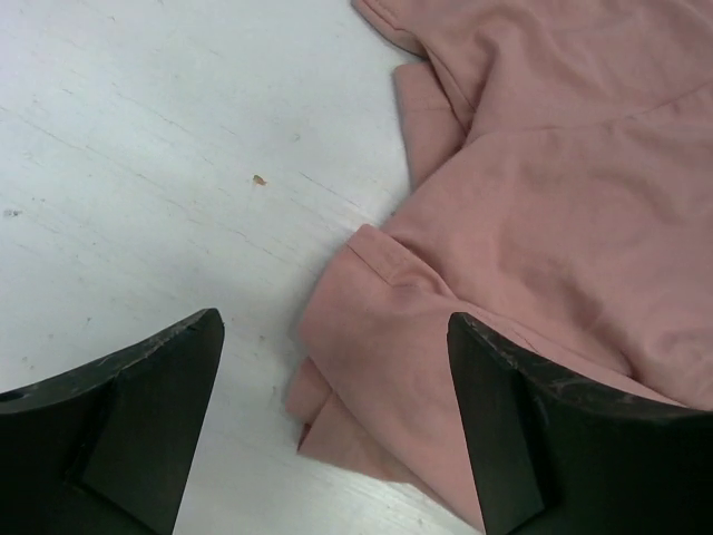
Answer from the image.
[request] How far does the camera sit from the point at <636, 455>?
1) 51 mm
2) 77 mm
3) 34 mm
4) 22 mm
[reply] 1) 51 mm
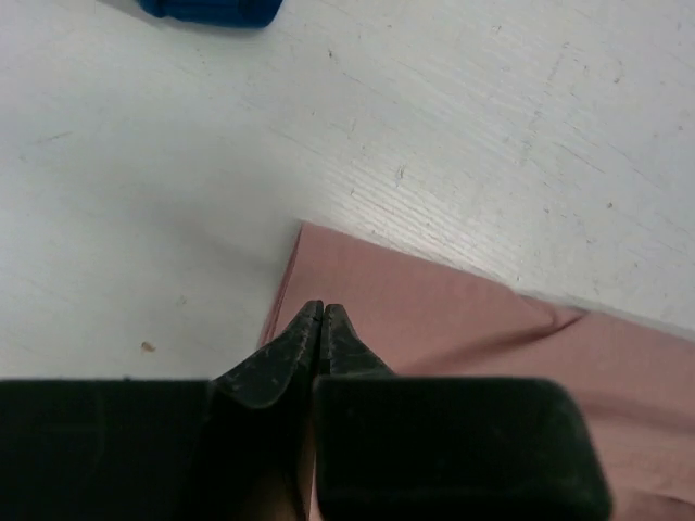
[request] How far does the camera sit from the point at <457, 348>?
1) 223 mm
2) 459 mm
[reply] 1) 223 mm
